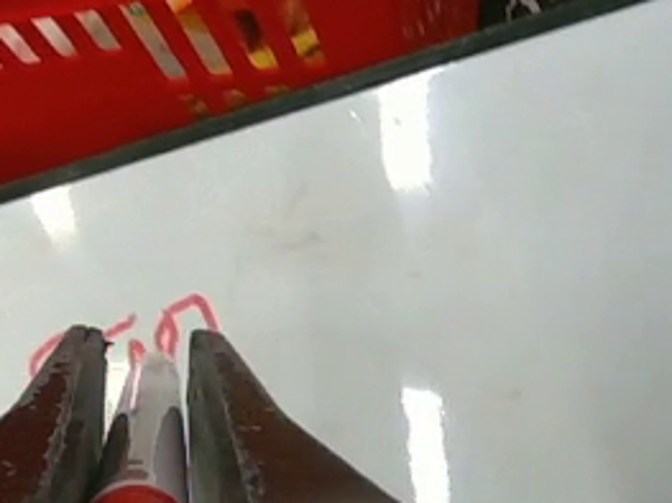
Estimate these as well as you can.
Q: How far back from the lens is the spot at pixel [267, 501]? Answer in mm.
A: ~85mm
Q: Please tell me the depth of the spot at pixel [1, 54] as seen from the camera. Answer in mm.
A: ~309mm
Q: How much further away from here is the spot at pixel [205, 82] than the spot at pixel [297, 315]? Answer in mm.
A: ~55mm
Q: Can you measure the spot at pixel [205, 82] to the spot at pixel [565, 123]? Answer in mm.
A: ~120mm
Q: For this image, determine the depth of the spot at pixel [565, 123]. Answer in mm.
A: ~246mm
